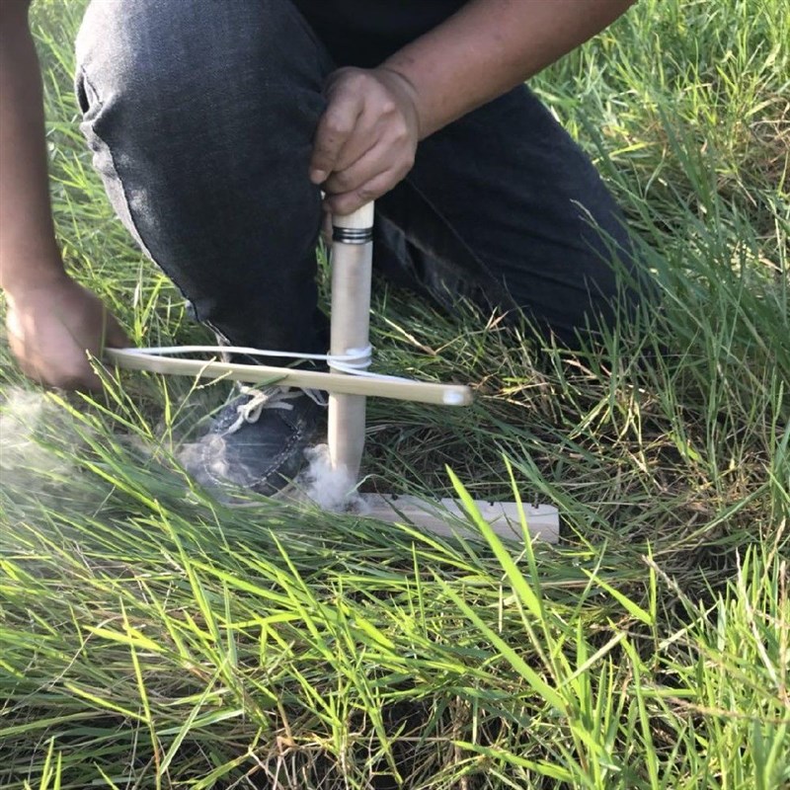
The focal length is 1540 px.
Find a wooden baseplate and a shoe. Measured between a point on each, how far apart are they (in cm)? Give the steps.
Wooden baseplate: pixel (459, 519), depth: about 124.4 cm
Shoe: pixel (258, 439), depth: about 134.8 cm
Offset across the image: about 18.3 cm
Depth offset = 134.8 - 124.4 = 10.4 cm
Distance = sqrt(offset across the image^2 + depth offset^2) = sqrt(18.3^2 + 10.4^2) = 21.0 cm
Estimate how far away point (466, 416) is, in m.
1.385
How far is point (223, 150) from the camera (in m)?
1.189
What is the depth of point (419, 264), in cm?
153.3
